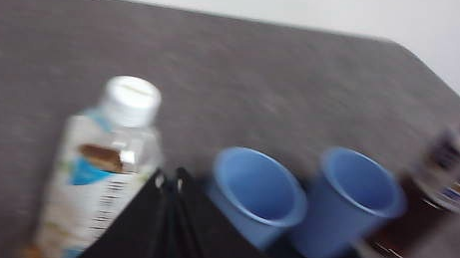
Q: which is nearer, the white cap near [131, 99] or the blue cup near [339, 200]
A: The white cap
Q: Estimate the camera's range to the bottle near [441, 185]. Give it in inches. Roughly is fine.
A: 19 inches
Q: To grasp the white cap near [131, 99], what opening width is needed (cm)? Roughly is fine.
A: 3 centimetres
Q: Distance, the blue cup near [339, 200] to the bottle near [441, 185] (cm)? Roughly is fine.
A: 13 centimetres
